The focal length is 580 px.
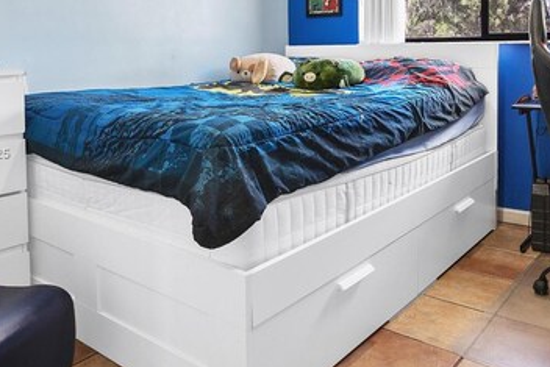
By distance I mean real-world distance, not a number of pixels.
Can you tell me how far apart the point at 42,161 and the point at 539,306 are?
216cm

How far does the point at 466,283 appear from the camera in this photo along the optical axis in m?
2.73

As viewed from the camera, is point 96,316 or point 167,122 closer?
point 167,122

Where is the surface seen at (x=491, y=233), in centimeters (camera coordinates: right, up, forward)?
(132, -30, 346)

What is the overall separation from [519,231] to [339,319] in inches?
76.0

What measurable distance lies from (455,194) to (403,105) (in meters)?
0.72

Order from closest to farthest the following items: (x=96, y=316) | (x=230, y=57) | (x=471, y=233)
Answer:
1. (x=96, y=316)
2. (x=471, y=233)
3. (x=230, y=57)

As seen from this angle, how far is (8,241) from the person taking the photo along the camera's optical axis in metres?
2.35

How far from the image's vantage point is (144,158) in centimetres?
179

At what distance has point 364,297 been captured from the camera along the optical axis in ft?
7.12

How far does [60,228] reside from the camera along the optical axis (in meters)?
2.25

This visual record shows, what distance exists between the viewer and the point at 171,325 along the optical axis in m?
1.86

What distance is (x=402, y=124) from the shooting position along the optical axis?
232 cm

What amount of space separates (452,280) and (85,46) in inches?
93.0

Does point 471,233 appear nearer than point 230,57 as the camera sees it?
Yes

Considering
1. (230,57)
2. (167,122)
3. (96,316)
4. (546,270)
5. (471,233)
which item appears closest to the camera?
(167,122)

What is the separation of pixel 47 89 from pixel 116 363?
170 centimetres

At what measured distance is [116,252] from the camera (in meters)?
2.00

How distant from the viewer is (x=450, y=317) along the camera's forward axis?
7.85ft

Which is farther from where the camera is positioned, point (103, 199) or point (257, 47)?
point (257, 47)

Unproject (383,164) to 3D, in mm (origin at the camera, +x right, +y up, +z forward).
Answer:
(427, 75, 2239)

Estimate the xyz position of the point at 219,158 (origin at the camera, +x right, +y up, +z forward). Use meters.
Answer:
(-0.15, 0.07, 1.57)

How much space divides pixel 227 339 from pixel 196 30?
2.74m
